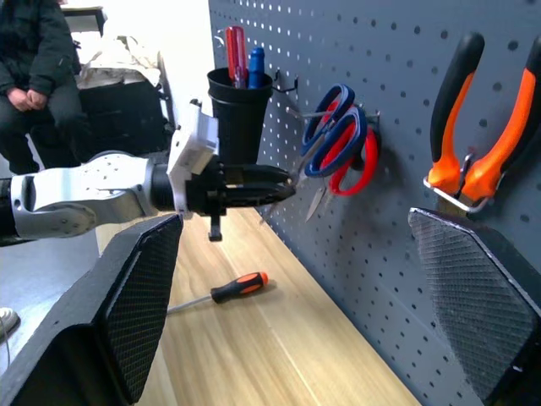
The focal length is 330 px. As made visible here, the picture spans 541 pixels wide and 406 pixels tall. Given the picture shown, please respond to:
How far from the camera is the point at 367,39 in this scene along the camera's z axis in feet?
0.97

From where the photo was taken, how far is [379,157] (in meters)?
0.32

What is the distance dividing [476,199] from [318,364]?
26.3 cm

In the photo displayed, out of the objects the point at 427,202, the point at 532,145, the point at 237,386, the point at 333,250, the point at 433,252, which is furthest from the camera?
the point at 333,250

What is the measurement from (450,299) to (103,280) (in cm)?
8.1

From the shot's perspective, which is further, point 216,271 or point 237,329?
point 216,271

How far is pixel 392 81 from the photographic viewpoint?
0.29 metres

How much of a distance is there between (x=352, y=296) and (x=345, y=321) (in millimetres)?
34

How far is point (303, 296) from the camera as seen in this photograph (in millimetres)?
473

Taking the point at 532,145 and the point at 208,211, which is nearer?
the point at 532,145

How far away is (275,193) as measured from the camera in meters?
0.34

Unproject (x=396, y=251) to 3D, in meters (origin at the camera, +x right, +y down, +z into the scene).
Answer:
(0.139, 0.052, 0.352)

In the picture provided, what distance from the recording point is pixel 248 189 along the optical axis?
341 millimetres

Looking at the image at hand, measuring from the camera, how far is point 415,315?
35.6cm

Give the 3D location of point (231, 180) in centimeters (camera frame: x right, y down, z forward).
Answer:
(-3.4, -2.3, 33.6)

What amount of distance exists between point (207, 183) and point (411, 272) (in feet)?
0.74

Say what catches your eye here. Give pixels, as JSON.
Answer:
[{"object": "person", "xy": [34, 68]}]

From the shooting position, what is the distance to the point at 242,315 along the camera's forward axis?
44.8cm
